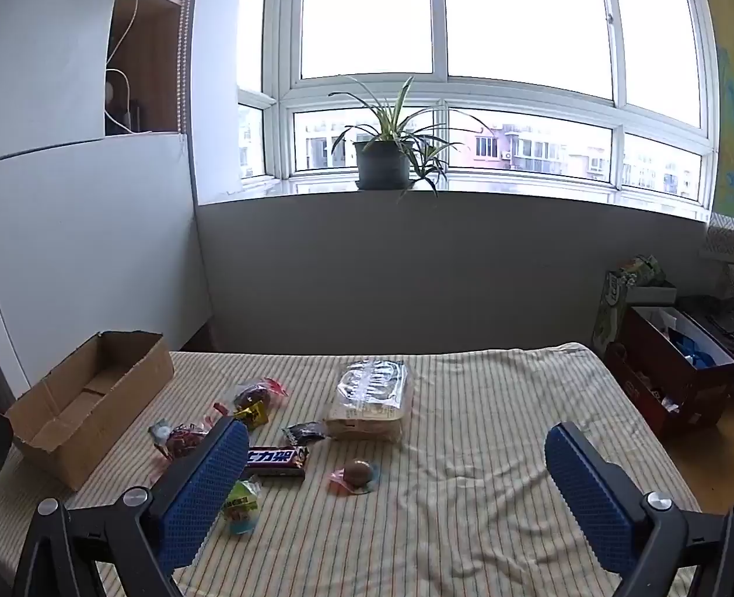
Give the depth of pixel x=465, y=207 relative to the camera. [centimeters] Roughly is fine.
81 centimeters

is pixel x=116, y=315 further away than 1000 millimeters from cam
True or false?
False

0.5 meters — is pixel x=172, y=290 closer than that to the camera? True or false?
False

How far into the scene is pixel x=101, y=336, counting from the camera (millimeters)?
480 millimeters

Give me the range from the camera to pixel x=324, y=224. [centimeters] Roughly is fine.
86 centimeters

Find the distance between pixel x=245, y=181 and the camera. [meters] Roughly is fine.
1.24 meters

